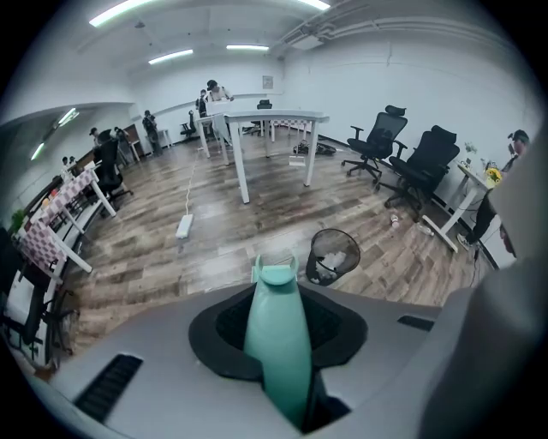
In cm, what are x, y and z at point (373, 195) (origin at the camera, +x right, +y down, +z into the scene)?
(120.0, -29.1, 132.2)

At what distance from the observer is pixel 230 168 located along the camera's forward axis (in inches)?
71.31

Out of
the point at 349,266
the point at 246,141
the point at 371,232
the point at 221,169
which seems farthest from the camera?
the point at 246,141

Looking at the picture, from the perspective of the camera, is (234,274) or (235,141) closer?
(234,274)

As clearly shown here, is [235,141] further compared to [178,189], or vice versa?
[178,189]

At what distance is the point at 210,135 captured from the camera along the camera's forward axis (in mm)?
3736

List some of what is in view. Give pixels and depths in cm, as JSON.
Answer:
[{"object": "trash can", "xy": [333, 255], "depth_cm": 68.4}]

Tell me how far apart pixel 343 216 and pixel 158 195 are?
2.159 metres

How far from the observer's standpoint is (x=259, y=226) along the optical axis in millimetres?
991

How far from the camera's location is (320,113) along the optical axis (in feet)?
2.864

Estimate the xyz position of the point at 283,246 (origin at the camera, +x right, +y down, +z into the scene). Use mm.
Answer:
(67, 185, 861)

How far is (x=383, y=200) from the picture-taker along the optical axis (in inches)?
49.27

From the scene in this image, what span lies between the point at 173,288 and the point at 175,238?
416mm

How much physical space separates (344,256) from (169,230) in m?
1.340

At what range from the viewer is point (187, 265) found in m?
0.742

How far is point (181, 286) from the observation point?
25.14 inches

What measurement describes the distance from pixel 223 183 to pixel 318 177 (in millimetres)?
1189

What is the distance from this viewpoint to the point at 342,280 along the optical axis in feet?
2.223
